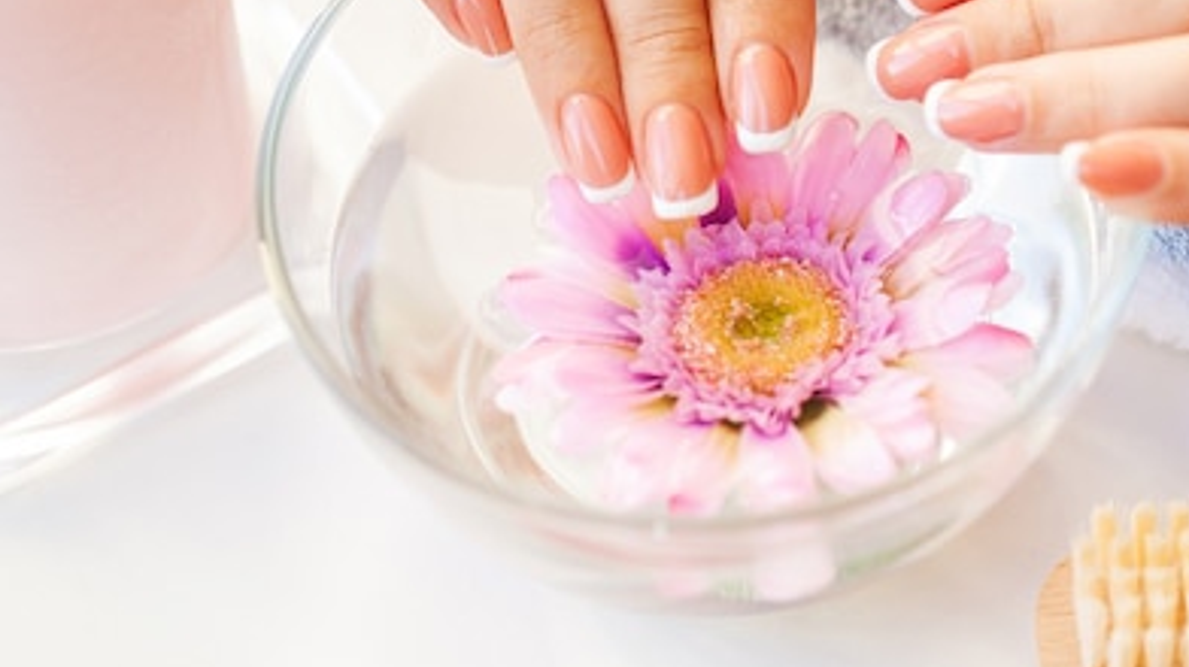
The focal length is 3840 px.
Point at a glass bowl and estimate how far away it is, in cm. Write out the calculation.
Location: (465, 213)
Endpoints: (259, 207), (1078, 389)
Size in the image = √((1078 - 259)² + (389 - 207)²) = 839 px
Real size ≈ 12.8 cm
Depth = focal length · real size / size in the image = 3840 · 12.8 / 839 = 58.6 cm
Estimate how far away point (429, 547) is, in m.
0.592
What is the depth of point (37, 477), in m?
0.603
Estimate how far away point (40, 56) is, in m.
0.571
